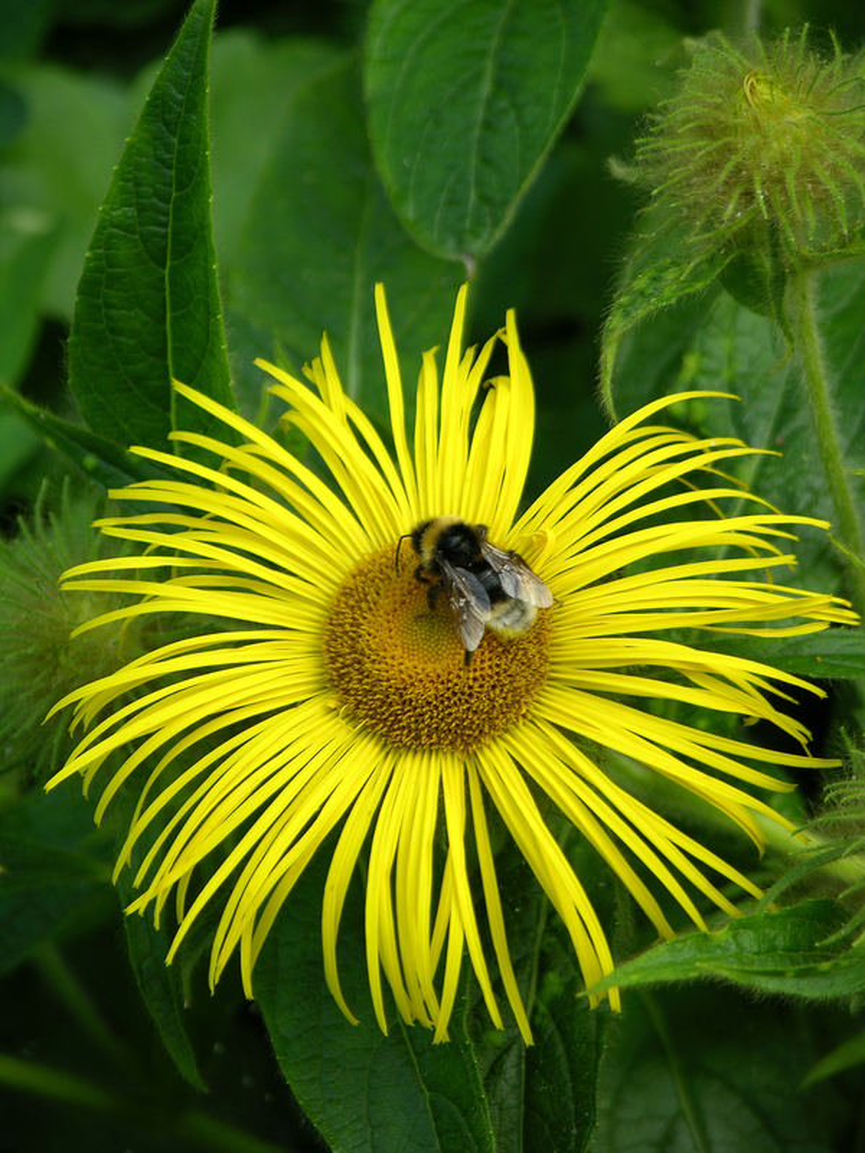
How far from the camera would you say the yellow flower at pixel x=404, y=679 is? 20.0 cm
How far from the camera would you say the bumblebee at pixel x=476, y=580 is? 19.9 cm
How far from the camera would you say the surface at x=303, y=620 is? 20.5 cm
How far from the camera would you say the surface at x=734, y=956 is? 16.9 cm
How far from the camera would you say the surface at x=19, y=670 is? 19.7 cm
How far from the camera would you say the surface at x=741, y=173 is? 18.9 cm
